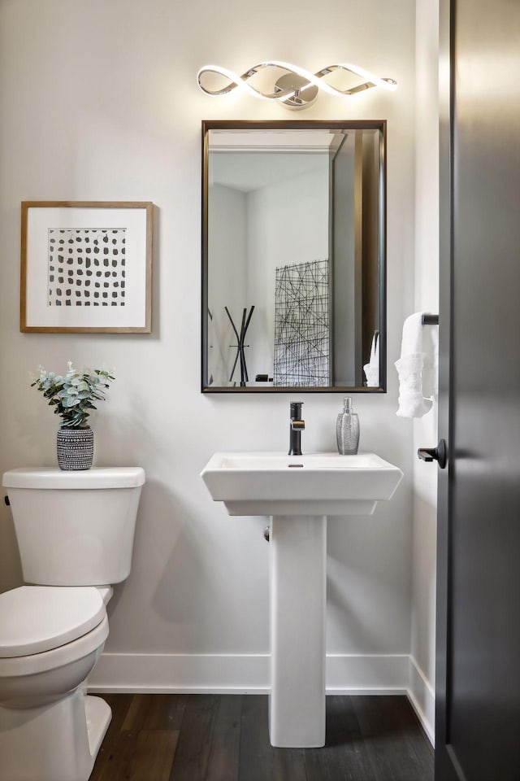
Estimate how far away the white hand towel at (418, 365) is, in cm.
164.7
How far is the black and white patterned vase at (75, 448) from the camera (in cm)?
189.1
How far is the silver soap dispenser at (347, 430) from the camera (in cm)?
193.0
